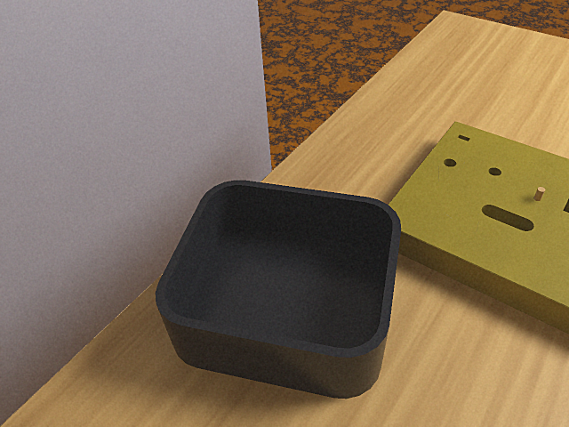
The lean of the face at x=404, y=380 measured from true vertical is 90 deg.
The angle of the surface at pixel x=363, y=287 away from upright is 90 deg.
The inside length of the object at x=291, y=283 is 4.7 inches.
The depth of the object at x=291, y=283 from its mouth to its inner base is 1.7 inches.
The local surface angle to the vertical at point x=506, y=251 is 90 deg.
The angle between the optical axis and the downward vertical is 44 deg.
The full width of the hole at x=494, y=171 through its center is 0.4 inches.
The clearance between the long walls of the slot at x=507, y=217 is 0.5 inches.
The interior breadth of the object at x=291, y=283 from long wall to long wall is 4.2 inches.
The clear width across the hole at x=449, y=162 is 0.4 inches.
